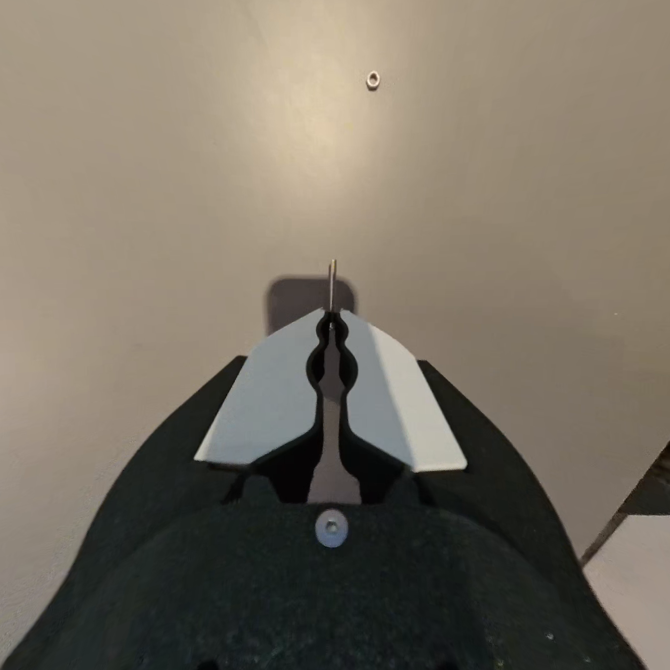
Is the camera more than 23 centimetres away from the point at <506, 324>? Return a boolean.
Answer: false
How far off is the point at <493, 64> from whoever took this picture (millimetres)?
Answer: 119 millimetres
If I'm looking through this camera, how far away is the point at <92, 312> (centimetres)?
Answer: 14.5 centimetres
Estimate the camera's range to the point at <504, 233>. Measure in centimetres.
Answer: 14.5 centimetres
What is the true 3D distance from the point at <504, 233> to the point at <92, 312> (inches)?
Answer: 8.5 inches
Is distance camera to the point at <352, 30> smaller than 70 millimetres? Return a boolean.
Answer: false
